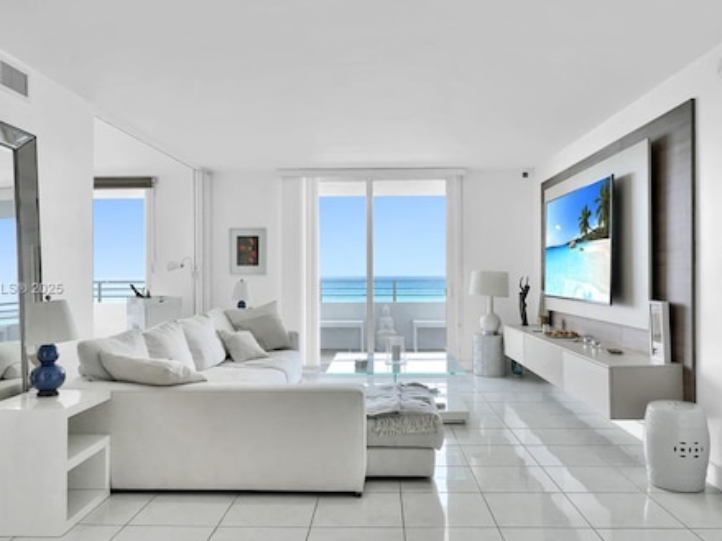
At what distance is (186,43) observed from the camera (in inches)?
116

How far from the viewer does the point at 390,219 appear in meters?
6.75

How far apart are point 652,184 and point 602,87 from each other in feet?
2.38

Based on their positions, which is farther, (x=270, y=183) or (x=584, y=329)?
(x=270, y=183)

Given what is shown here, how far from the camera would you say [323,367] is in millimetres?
6679

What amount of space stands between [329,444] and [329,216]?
4270 mm

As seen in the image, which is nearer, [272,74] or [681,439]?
[681,439]

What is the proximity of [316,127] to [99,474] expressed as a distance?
119 inches

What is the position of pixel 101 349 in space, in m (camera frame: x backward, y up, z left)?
(-3.15, -0.45, 1.47)

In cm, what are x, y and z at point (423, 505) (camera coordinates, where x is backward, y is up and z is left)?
(-275, -120, -32)

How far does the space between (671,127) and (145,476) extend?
3721 mm

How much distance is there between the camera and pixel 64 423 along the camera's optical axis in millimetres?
2535

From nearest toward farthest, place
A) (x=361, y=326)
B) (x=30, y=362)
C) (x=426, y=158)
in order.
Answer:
(x=30, y=362) → (x=426, y=158) → (x=361, y=326)

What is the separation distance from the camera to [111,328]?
21.3 feet

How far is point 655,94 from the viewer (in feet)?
12.0

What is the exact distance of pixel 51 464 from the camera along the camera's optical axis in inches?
98.5

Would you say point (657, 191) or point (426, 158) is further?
point (426, 158)

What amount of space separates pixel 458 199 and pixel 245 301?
278cm

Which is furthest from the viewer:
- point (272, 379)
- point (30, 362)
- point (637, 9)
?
point (272, 379)

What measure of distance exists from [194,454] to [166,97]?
2.40 metres

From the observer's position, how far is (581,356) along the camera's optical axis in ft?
12.2

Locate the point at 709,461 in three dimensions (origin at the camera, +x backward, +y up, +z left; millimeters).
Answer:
(-3007, -1080, -1971)

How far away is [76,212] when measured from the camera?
3.71m
